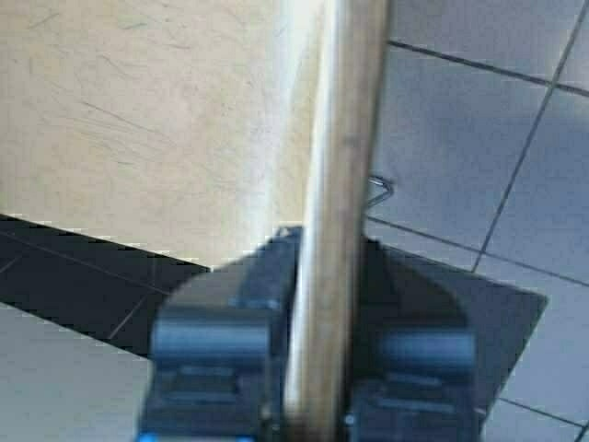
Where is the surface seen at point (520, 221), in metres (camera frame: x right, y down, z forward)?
(0.304, 0.024, 0.905)

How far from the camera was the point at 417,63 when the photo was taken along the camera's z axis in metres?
0.83

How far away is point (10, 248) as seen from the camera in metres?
1.12

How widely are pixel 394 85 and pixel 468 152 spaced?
0.15m

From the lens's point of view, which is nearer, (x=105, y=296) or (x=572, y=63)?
(x=572, y=63)

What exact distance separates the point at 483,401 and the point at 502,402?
0.03 m

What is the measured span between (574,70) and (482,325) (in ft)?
1.48

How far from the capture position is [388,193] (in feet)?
3.08

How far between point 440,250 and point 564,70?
0.34 meters

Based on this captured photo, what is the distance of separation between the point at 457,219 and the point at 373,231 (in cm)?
13.9

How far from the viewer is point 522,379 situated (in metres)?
1.05

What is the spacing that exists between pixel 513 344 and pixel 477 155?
360mm

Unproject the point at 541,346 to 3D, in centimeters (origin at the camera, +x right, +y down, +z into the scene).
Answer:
(37.4, 24.0, 100.3)

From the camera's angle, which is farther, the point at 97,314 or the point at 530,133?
the point at 97,314

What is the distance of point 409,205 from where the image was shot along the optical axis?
939mm

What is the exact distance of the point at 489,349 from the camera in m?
1.03

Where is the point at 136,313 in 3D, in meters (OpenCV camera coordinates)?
(-0.349, 0.204, 1.118)

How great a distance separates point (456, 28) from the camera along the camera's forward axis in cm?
79.6

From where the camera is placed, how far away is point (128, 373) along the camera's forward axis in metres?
0.95

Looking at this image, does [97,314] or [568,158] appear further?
[97,314]

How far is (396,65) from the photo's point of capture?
0.84m
